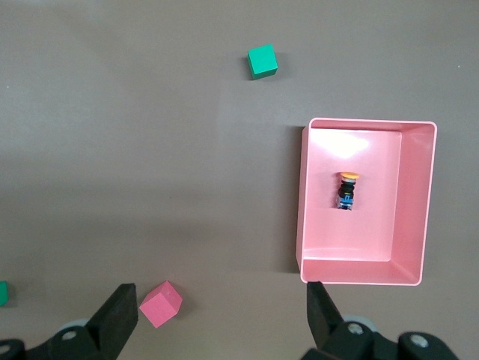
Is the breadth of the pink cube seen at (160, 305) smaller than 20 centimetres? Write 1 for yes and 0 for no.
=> 1
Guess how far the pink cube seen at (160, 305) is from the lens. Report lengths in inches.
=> About 24.3 inches.
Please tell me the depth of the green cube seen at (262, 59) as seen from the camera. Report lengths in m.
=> Approximately 0.571 metres.
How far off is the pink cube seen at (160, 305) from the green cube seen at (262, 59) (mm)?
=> Approximately 551 millimetres.
